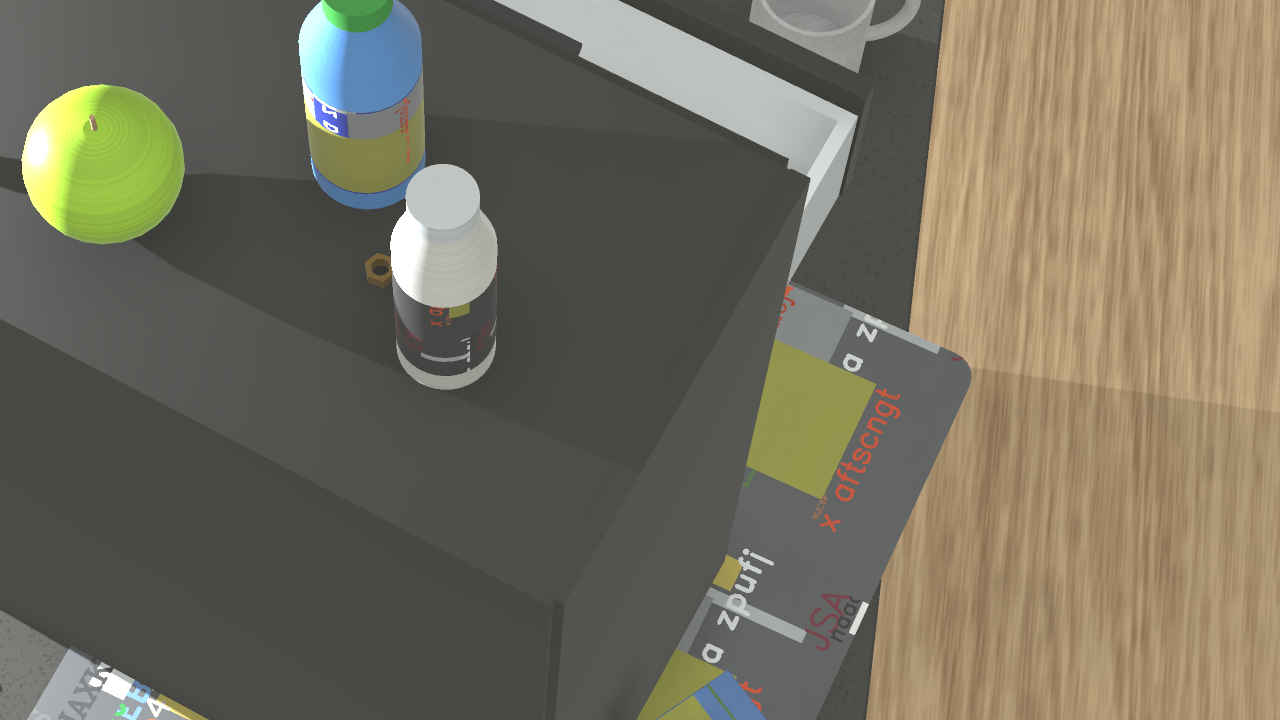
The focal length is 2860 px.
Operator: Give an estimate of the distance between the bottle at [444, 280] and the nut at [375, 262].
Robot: 0.12 meters
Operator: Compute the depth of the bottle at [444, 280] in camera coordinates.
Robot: 1.18 meters
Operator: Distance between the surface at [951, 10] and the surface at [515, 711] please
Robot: 1.46 meters
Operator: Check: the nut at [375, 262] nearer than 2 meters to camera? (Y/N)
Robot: Y
